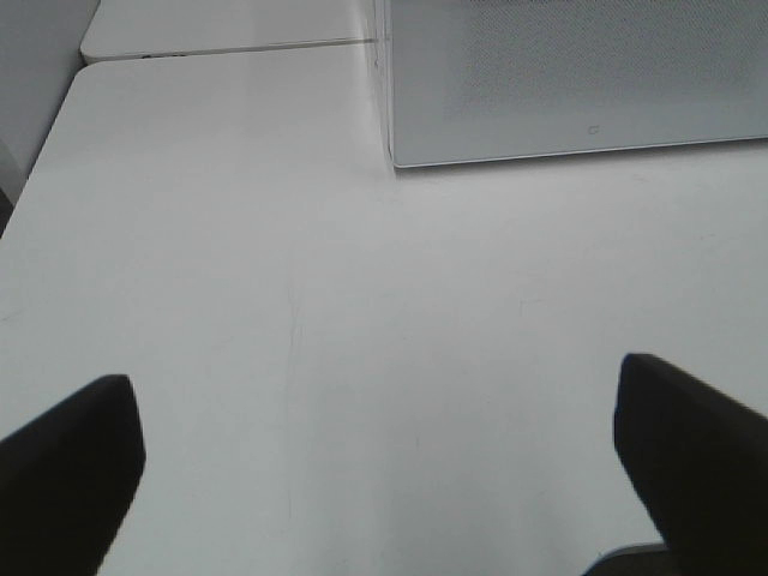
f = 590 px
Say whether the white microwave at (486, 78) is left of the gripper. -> No.
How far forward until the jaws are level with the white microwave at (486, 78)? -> Approx. 40.3 cm.
